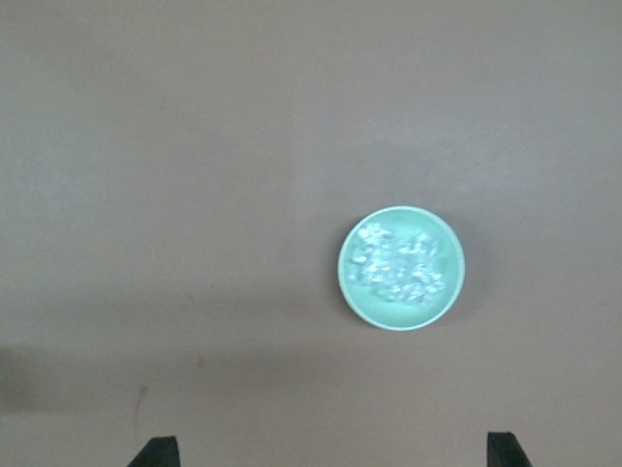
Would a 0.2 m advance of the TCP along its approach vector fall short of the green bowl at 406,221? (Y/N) Y
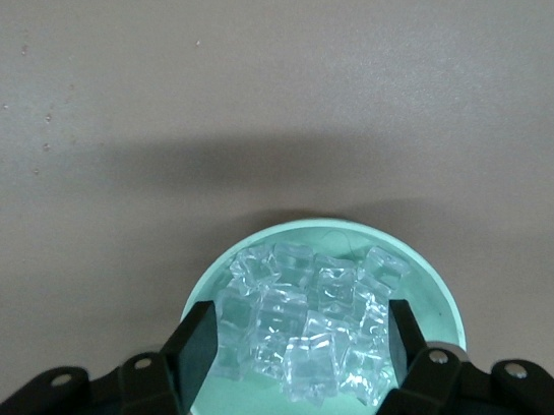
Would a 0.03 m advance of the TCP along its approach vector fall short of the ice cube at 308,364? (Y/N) Y
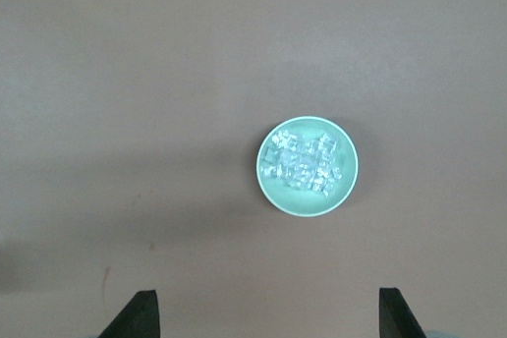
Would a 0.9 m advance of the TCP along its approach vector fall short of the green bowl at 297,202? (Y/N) N
